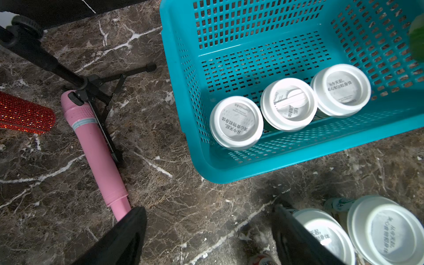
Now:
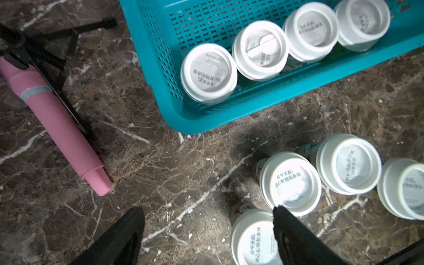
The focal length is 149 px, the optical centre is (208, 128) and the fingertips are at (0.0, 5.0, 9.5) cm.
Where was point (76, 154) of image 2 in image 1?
[106, 181]
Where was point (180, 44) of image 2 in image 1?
[209, 88]
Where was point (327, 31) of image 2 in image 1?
[357, 90]
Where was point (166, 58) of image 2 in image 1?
[197, 104]
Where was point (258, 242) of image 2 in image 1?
out of view
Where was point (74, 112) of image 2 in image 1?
[111, 142]
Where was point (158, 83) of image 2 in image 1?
[192, 131]
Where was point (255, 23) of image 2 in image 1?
[284, 79]
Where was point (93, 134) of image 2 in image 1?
[123, 162]
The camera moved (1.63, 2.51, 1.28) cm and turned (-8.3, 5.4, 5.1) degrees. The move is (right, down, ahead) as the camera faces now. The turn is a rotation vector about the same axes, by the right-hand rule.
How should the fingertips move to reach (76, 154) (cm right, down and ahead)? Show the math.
Same point in image 1: (106, 181)
Lens distortion: small
Without the rotation = (106, 181) rotated by (8.3, -5.4, -5.1) degrees = (94, 170)
Shift in x = 94 − 76 = 18 px
Pixels from centre = 94 − 208 = -114 px
Depth = (focal length × move right − pixels from centre × move ahead) / shift = (149 × 1.63 − (-114) × 1.28) / 18 = (242.87 − (-145.92)) / 18 = 388.79 / 18 = 21.6 cm
Right of the camera ≈ -19.1 cm
Down from the camera ≈ 3.5 cm
Offset = (right, down, depth) − fingertips = (-19.1, 3.5, 21.6) − (0.0, 5.0, 9.5) = (-19.1, -1.5, 12.1) cm
Is that point where the fingertips would close? no
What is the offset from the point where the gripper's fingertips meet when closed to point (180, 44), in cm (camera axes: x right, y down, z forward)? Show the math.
Same point in image 1: (209, 88)
Lens distortion: small, but non-square pixels can throw off triangulation
Depth ≈ 26.0 cm
Right of the camera ≈ -4.8 cm
Down from the camera ≈ -13.8 cm
Offset = (right, down, depth) − fingertips = (-4.8, -13.8, 26.0) − (0.0, 5.0, 9.5) = (-4.8, -18.8, 16.5) cm
Is that point where the fingertips would close? no
